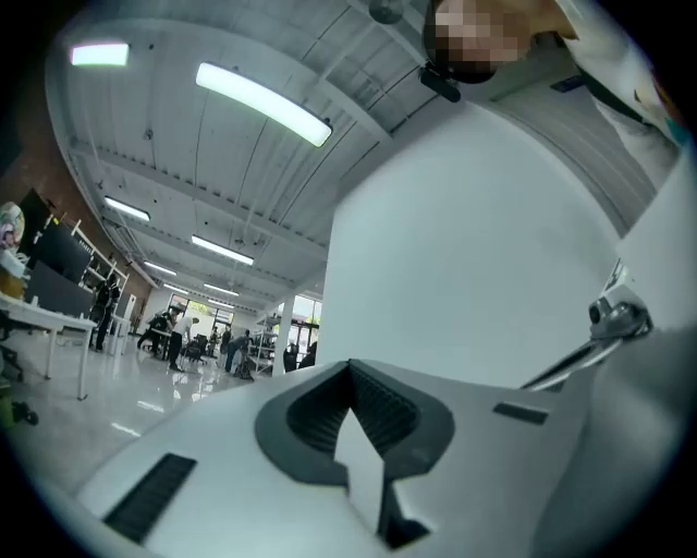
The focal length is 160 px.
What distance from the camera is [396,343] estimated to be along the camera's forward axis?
625 millimetres

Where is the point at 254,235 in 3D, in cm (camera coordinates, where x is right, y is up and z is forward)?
(-187.9, 87.3, 297.1)

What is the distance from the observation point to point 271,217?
2.54m

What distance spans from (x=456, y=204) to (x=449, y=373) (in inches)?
26.28

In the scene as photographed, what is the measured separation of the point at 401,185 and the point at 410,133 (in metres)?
0.68

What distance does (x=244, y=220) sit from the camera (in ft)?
7.52

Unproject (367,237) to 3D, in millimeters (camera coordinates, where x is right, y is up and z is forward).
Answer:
(125, 276, 1042)

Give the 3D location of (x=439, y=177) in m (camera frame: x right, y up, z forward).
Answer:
(0.480, 0.540, 0.718)

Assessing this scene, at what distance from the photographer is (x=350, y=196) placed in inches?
59.15

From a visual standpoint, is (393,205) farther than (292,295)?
No

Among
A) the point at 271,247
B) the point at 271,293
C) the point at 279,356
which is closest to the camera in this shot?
the point at 271,247

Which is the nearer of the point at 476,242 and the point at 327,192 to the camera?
the point at 476,242

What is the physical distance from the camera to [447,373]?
0.44 metres

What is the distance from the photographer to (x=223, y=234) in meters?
2.90

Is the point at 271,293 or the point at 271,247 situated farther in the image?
the point at 271,293

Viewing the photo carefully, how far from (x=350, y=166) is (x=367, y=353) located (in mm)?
1975

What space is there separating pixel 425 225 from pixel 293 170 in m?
1.87

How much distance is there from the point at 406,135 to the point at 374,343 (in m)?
1.62

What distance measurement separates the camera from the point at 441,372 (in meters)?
0.45

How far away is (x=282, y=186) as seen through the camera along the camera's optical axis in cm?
200.0

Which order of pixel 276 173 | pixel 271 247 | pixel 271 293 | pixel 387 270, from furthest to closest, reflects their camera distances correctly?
pixel 271 293 > pixel 271 247 > pixel 276 173 > pixel 387 270

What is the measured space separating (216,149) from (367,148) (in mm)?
1880

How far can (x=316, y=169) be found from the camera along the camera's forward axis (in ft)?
5.85
